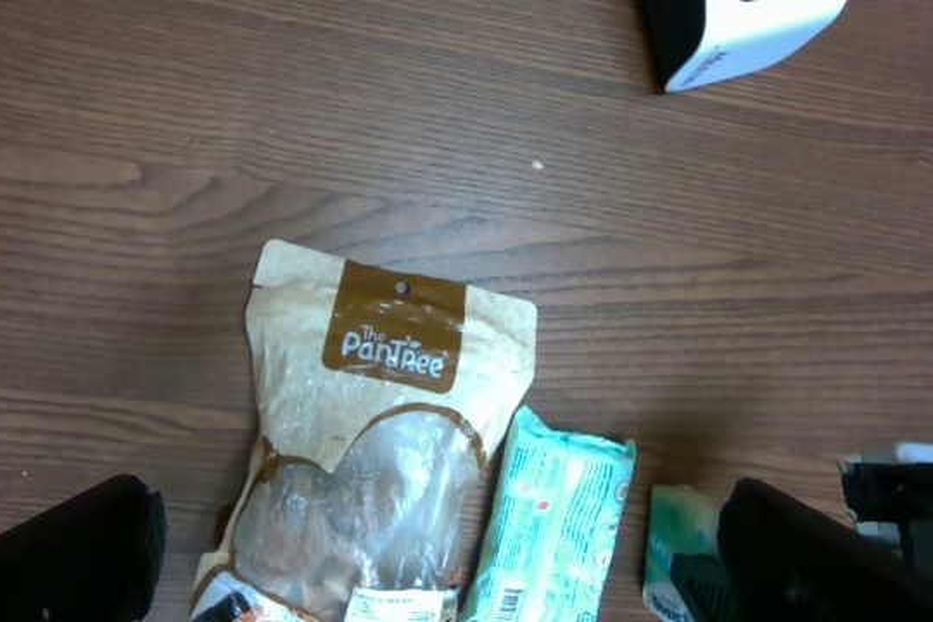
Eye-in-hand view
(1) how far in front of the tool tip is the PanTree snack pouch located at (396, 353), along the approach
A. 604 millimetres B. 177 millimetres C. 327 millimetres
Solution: B
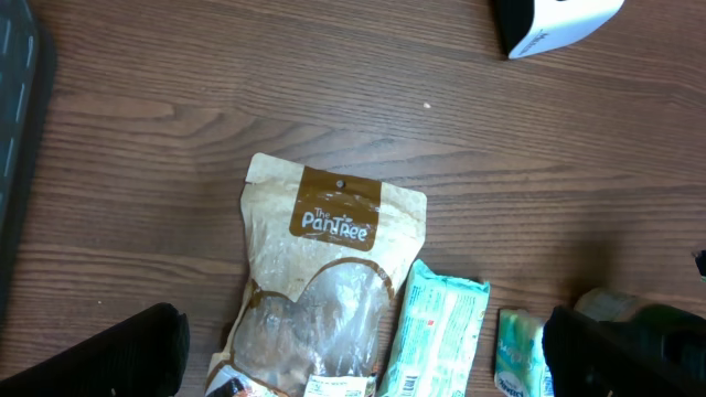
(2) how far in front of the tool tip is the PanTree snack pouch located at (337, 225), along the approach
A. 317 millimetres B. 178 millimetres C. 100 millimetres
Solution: B
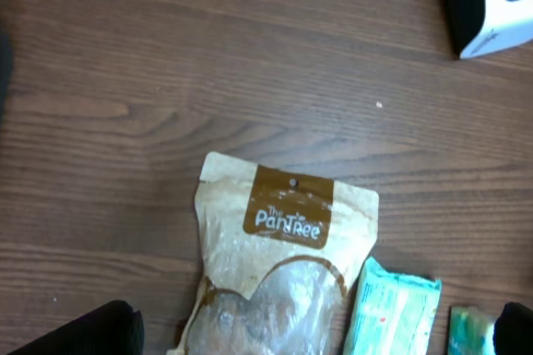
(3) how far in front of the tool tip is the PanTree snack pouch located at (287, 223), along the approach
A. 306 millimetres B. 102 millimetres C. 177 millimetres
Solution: C
